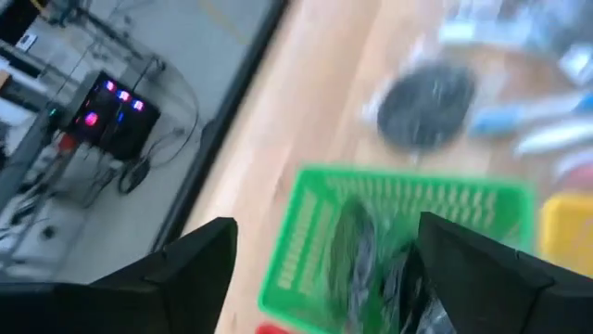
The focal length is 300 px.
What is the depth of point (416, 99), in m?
0.267
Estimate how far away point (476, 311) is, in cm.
7.6
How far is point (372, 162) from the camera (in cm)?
27.7
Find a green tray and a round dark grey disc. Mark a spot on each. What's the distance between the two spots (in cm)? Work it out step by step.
Green tray: at (486, 204), depth ≈ 18.3 cm
Round dark grey disc: at (424, 106), depth ≈ 26.1 cm
Offset across the image ≈ 7.7 cm
Depth offset = 26.1 - 18.3 = 7.8 cm
Distance = √(offset across the image² + depth offset²) = √(7.7² + 7.8²) = 11.0 cm
